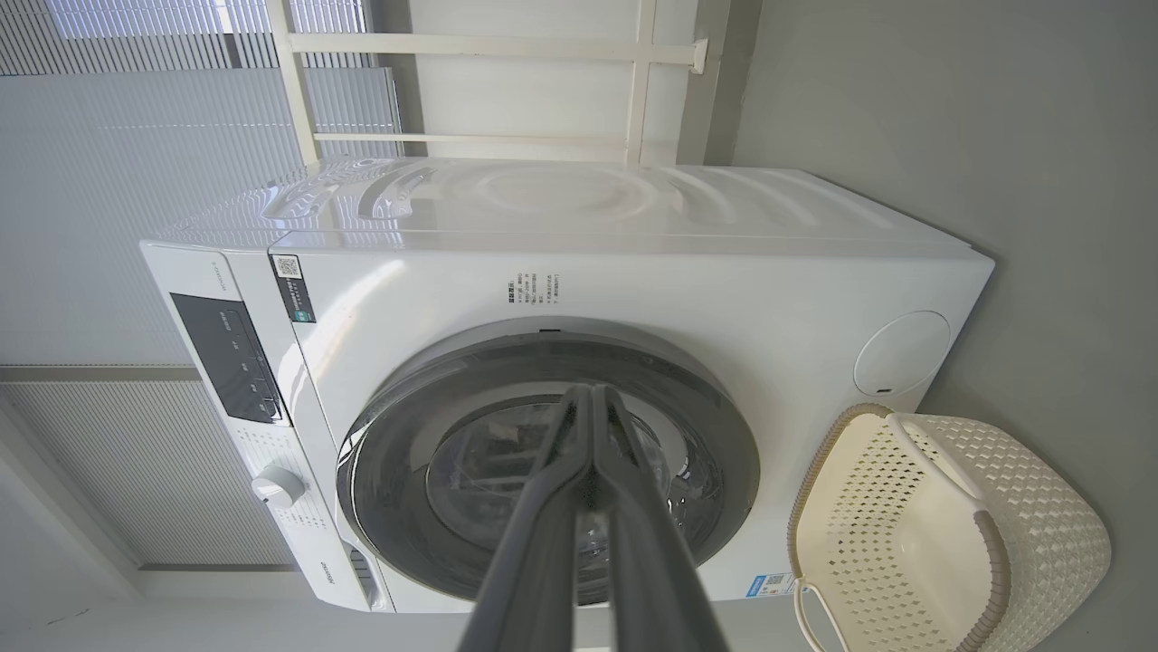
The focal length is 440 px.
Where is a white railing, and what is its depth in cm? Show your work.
Position in the image: (640, 52)
Opposite edges: (283, 82), (647, 82)
Apparent size = 647 − 283 = 364 px
Physical size ≈ 76.6 cm
Distance = focal length × physical size / apparent size = 440 × 76.6 / 364 = 92.6 cm
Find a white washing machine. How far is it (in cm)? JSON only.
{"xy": [400, 295], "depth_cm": 37.7}
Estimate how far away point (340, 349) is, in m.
0.401
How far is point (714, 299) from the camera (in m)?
0.392
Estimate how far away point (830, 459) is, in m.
0.491
